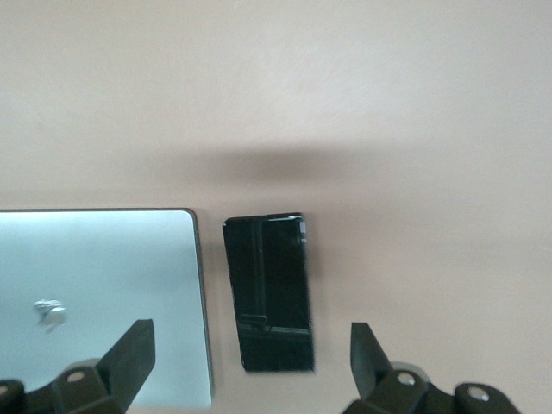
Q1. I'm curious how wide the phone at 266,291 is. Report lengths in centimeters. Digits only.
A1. 6.9

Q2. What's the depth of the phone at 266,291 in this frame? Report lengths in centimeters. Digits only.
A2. 30.4

